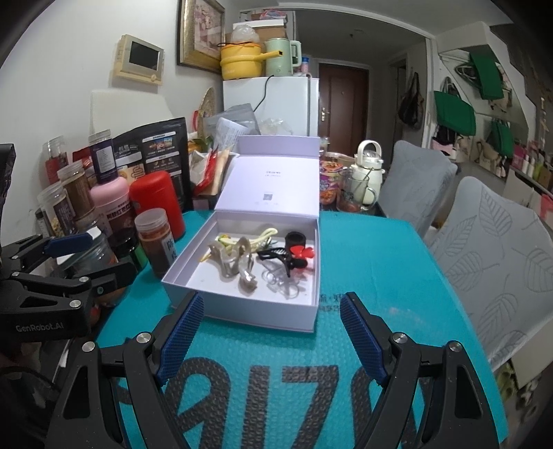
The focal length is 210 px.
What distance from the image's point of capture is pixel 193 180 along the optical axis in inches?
20.60

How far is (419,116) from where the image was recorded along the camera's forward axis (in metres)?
1.45

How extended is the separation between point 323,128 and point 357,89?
1033 millimetres

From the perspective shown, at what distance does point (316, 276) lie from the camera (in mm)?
309

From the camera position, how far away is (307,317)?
0.825 feet

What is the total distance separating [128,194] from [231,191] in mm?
242

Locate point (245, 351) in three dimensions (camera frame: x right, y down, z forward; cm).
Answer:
(-3.5, 14.9, 24.5)

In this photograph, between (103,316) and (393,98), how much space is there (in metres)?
3.56

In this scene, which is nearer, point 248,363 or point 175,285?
point 248,363

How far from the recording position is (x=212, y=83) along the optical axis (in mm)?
928

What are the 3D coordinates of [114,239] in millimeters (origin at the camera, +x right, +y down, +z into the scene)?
(-307, 7, 334)

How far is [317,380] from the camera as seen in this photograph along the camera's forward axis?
0.21 metres

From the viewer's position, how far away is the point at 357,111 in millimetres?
3154

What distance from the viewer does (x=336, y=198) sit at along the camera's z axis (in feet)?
2.04

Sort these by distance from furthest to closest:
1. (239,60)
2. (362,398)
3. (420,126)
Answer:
1. (420,126)
2. (239,60)
3. (362,398)

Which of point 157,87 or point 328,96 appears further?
point 328,96

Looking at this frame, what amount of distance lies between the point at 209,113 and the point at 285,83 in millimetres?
448
